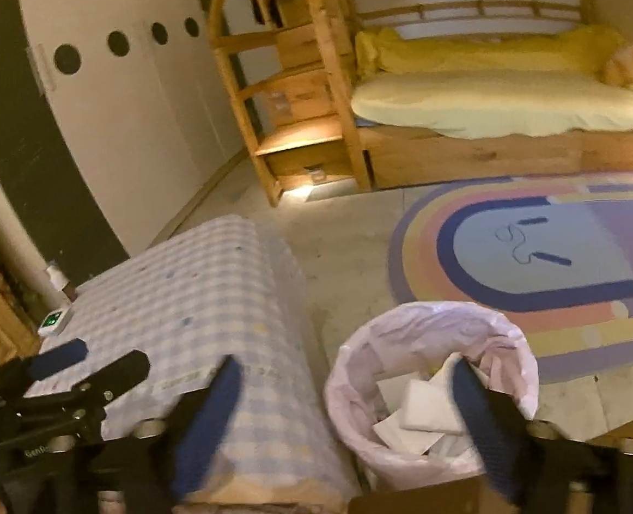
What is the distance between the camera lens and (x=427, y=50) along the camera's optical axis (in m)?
1.81

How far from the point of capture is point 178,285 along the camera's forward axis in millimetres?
450

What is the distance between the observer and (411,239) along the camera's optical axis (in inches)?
42.32

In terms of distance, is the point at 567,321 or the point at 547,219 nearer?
the point at 567,321

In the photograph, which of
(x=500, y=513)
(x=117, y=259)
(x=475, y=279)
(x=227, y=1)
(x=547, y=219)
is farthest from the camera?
(x=227, y=1)

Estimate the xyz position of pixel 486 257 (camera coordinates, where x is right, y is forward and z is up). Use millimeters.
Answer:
(495, 896, 2)

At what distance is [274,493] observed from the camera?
206 mm

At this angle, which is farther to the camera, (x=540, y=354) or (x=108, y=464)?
(x=540, y=354)

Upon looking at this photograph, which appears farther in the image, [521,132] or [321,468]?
[521,132]

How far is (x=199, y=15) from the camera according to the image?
6.181ft

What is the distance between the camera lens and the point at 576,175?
108.0 cm

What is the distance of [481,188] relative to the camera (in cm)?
119.9

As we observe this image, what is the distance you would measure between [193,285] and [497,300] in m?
0.71

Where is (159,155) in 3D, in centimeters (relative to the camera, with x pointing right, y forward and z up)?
(-87.6, 166.1, 56.7)

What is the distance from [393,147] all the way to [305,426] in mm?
1179

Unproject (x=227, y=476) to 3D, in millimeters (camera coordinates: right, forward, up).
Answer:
(-72, 212, -167)

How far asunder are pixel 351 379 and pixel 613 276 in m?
0.82

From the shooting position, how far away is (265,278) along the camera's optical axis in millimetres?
473

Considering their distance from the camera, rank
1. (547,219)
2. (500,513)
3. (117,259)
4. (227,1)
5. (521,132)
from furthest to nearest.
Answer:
(227,1), (117,259), (521,132), (547,219), (500,513)

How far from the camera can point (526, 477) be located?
5.6cm

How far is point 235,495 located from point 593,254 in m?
1.06

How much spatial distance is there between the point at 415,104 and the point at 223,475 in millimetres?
1257

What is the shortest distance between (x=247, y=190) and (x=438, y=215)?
115.0 cm
